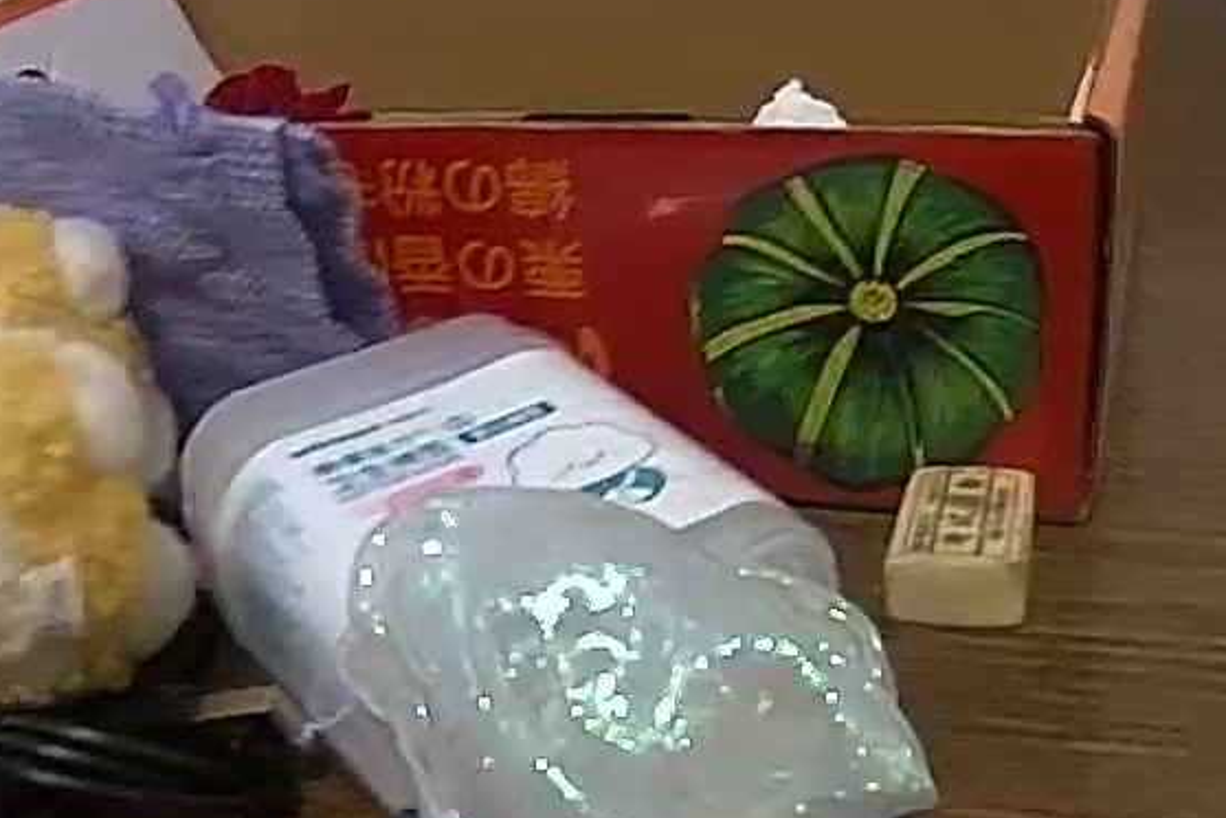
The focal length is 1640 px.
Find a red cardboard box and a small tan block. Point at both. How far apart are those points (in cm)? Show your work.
Red cardboard box: pixel (877, 297), depth ≈ 26.7 cm
Small tan block: pixel (963, 517), depth ≈ 26.2 cm
Difference in the image plane ≈ 3.8 cm
Depth difference = 26.7 - 26.2 = 0.5 cm
Straight-line distance = √(difference in the image plane² + depth difference²) = √(3.8² + 0.5²) = 3.8 cm
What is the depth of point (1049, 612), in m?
0.258
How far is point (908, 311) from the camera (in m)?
0.266
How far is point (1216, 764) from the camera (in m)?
0.222
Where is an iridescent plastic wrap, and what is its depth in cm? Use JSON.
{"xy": [647, 735], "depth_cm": 13.0}
